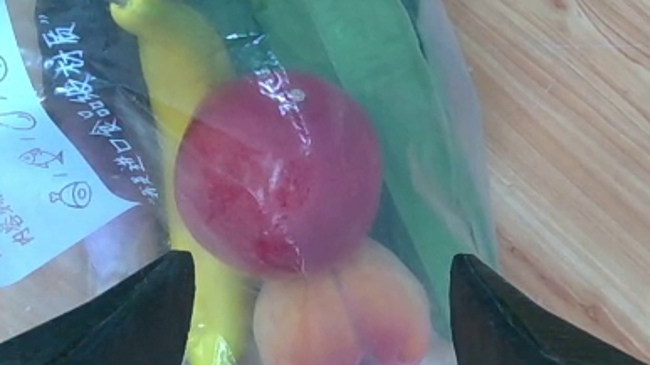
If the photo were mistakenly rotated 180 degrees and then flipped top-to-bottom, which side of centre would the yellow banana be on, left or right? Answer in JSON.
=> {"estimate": "right"}
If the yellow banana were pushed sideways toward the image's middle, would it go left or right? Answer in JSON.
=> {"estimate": "right"}
